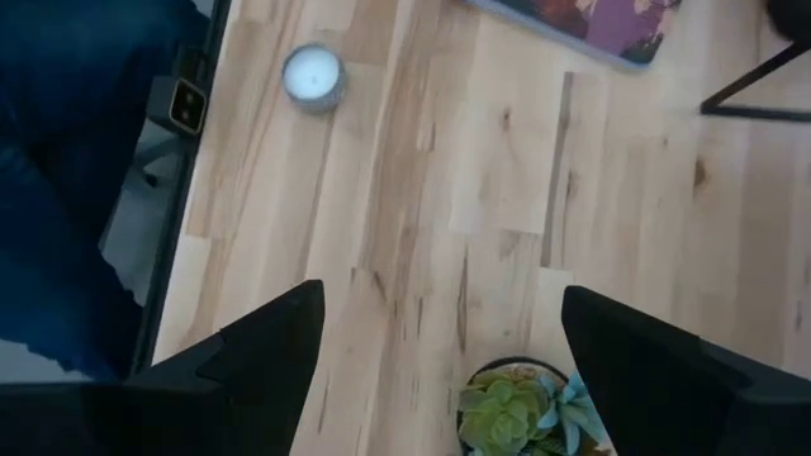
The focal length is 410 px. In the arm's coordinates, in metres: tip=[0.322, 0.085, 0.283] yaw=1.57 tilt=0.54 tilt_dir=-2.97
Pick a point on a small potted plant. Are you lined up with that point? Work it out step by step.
Small potted plant: pixel (527, 416)
Where the gripper would land: (451, 302)
Gap right in the image ≈ 0.055 m
Gap up in the image ≈ -0.084 m
Image right, in the arm's axes = (cos(yaw), sin(yaw)) = (cos(1.57), sin(1.57)) = (0.001, 1.000)
Image up, in the arm's axes = (-sin(yaw), cos(yaw)) = (-1.000, 0.001)
Move = gap right × image right + gap up × image up = 0.055 × (0.001, 1.000) + (-0.084) × (-1.000, 0.001) = (0.084, 0.055) m
Goal = tip + move = (0.322, 0.085) + (0.084, 0.055) = (0.406, 0.140) m
Distance to move = √(0.084² + 0.055²) = 0.100 m
Lined up (within 0.02 m)? 0.100 ≥ 0.02, so no
